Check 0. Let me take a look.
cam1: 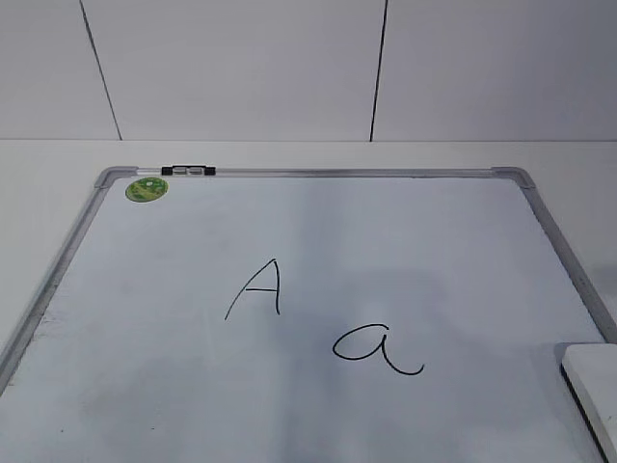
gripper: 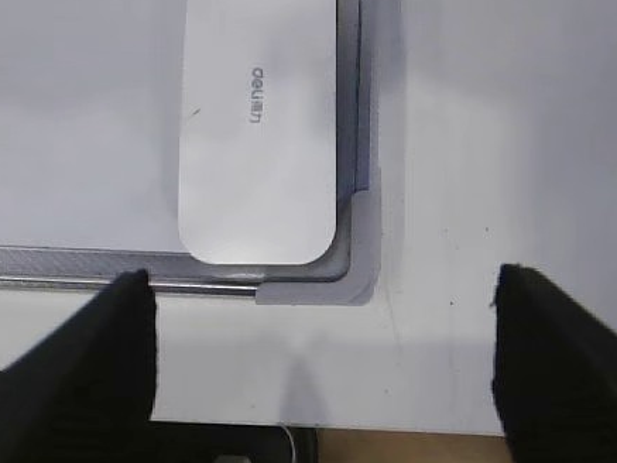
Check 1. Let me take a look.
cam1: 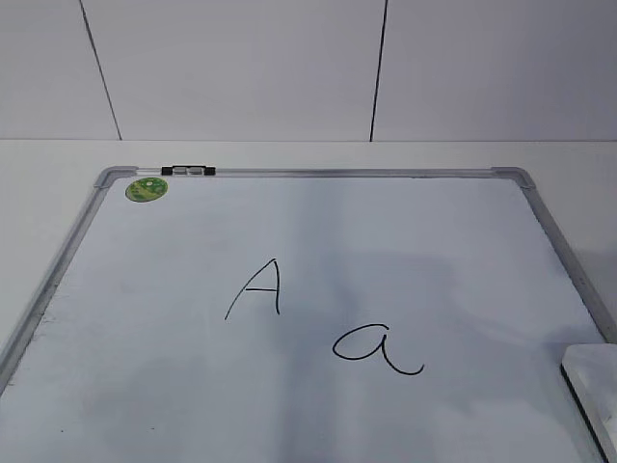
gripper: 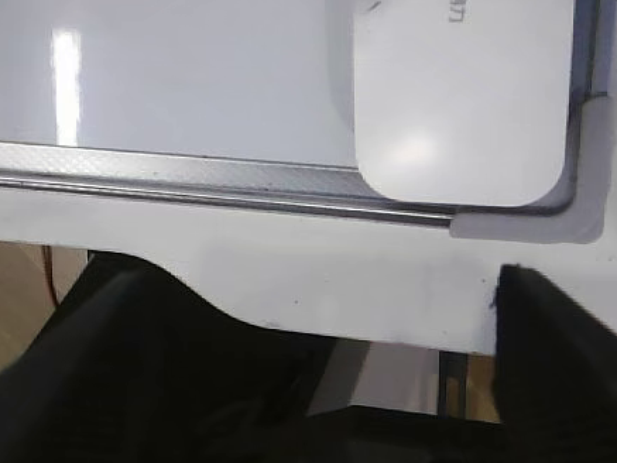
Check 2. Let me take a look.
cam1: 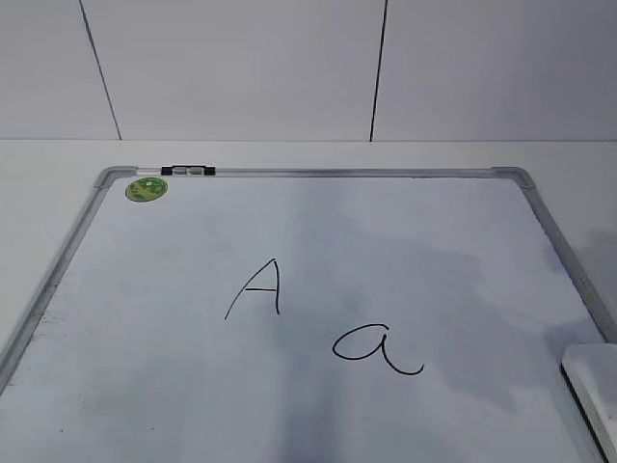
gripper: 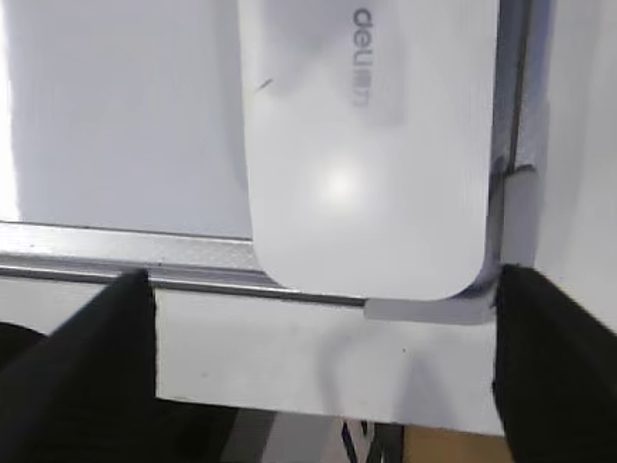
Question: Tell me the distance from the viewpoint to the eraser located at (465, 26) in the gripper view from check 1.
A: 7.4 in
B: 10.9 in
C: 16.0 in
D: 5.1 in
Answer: A

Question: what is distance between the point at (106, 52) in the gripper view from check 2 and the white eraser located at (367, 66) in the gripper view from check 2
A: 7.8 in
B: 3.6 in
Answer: B

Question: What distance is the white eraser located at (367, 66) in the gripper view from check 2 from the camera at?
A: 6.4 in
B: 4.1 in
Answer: A

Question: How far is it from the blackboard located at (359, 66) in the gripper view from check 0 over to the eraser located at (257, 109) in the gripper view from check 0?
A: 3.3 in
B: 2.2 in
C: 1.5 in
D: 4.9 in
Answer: B

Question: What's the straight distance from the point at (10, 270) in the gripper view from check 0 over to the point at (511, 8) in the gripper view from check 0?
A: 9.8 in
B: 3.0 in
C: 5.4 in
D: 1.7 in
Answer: A

